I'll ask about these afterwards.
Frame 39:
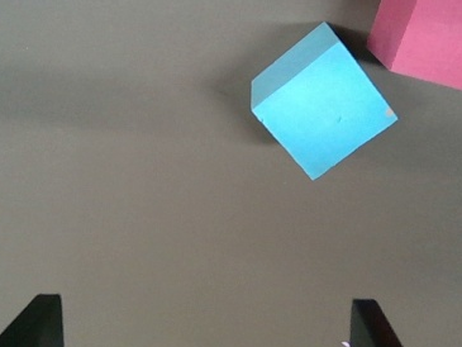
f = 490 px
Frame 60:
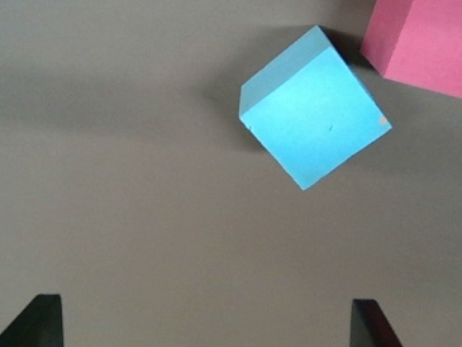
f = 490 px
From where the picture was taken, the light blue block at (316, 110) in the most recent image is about 26.1cm away.
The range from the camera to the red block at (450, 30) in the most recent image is 23.6cm.
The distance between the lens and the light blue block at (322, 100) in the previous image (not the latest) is 27.1cm.
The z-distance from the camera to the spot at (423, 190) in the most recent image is 34.7cm.
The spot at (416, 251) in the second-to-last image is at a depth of 38.7cm.
